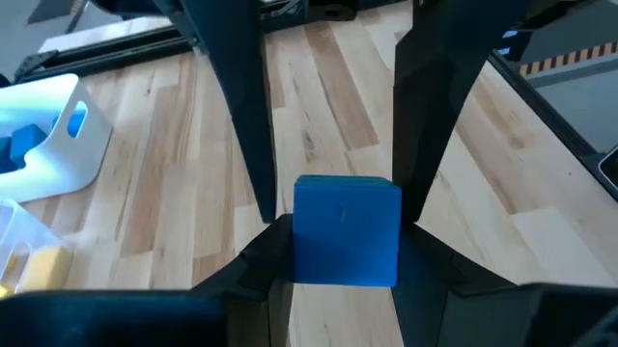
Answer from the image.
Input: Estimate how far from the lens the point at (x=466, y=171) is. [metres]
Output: ~0.331 m
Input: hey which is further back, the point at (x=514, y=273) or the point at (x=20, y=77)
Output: the point at (x=20, y=77)
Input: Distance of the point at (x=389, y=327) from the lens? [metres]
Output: ~0.254 m
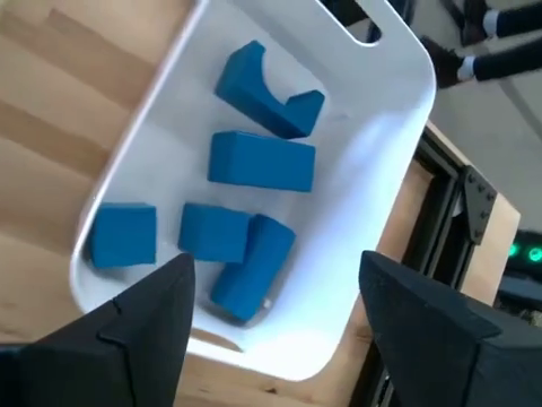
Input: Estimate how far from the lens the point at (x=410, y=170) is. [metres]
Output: ~0.347 m
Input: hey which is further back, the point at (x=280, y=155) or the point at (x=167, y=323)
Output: the point at (x=280, y=155)
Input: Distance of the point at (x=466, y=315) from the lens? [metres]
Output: ~0.069 m
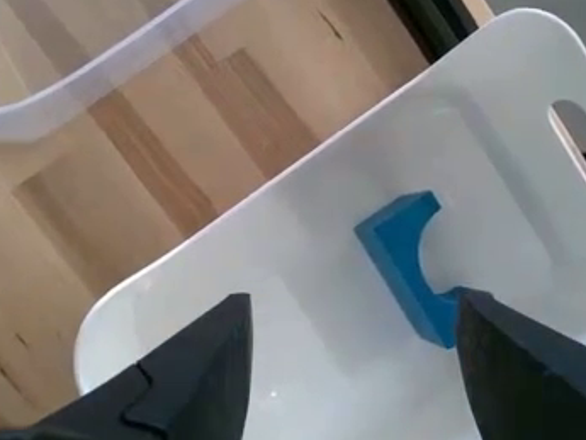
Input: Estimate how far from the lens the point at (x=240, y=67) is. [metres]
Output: ~0.244 m
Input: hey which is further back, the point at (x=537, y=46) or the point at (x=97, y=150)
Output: the point at (x=97, y=150)
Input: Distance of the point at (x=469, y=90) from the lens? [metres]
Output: ~0.248 m
